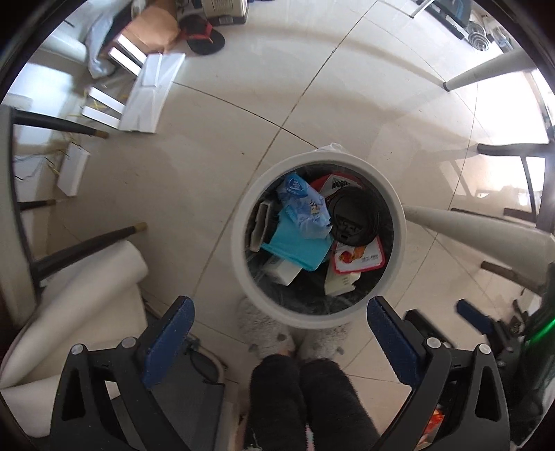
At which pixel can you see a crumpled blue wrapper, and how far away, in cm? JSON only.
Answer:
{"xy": [305, 207], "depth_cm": 26.9}

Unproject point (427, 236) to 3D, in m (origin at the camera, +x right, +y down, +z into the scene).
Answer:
(0.476, 0.002, 0.566)

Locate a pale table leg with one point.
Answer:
(468, 222)

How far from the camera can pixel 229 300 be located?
56.1 centimetres

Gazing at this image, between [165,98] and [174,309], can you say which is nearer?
[174,309]

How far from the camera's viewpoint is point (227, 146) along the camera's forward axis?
0.480m

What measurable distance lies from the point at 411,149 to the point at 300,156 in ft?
1.579

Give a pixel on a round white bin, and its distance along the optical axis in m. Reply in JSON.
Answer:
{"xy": [239, 239], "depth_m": 0.260}

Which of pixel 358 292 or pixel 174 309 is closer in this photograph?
pixel 174 309

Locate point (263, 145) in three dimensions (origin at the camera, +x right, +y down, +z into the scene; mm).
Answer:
(-39, -219, 486)

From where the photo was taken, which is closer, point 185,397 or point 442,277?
point 185,397

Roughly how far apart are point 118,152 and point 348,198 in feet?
2.032

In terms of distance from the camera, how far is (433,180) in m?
0.530

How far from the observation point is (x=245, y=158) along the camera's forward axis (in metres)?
0.490

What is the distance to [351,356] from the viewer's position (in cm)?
64.0

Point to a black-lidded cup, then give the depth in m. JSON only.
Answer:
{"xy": [353, 218], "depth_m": 0.304}

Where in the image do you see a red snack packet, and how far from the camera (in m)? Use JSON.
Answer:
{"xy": [360, 258], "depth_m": 0.301}

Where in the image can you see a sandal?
(205, 37)

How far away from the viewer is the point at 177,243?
1.705ft

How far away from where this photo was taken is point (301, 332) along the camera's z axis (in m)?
0.580

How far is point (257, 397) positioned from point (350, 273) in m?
0.351

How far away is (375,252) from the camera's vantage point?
299mm

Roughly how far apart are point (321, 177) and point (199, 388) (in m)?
0.607
